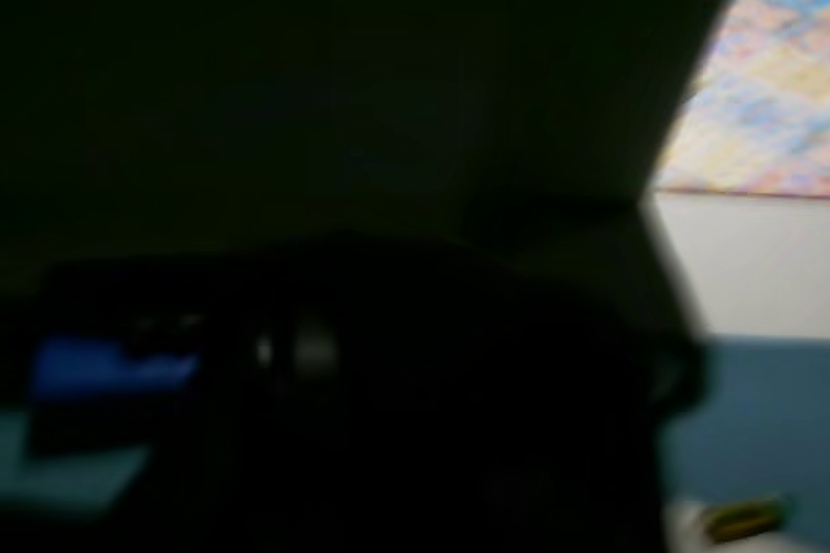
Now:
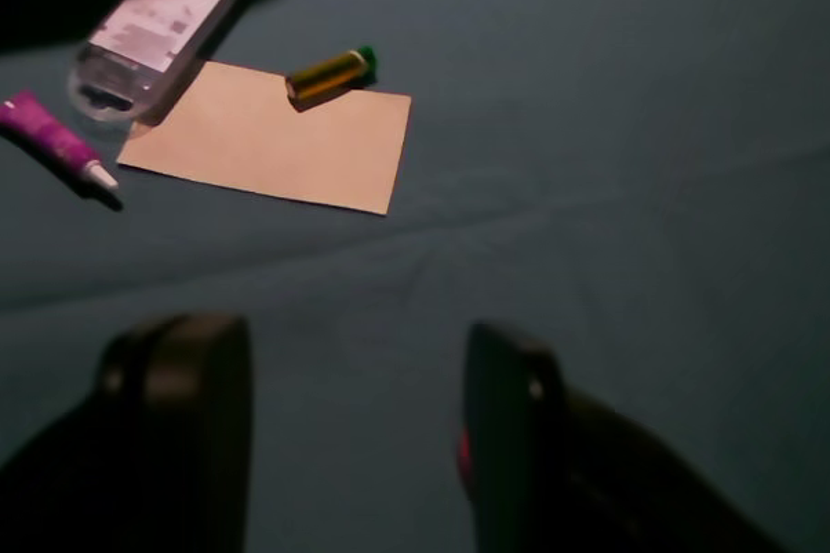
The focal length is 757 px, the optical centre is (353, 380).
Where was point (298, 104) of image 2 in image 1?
[713, 536]
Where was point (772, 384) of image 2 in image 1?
out of view
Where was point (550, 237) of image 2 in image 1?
out of view
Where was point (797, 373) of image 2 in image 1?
out of view
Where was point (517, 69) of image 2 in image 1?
out of view
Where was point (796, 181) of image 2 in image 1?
out of view
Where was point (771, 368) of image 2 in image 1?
out of view
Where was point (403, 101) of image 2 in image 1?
out of view
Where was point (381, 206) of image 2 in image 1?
out of view
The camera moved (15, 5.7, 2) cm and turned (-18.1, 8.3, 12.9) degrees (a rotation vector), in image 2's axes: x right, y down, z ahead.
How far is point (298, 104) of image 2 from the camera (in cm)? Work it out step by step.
Match in image 1: (713, 536)
Lens distortion: small
With the camera's turn undone = (713, 536) rotated by (18.1, -8.3, -12.9) degrees = (585, 226)
Disparity in x = 585 − 298 = 287 px
Pixels from centre = 585 − 353 = 232 px
Depth = (focal length × move right − pixels from centre × move ahead) / disparity = (757 × 15 − 232 × 2) / 287 = (11355 − 464) / 287 = 10891 / 287 = 37.9 cm
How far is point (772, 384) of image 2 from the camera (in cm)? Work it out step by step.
Match in image 1: out of view, so can't triangulate
Estimated depth ≈ 33.5 cm
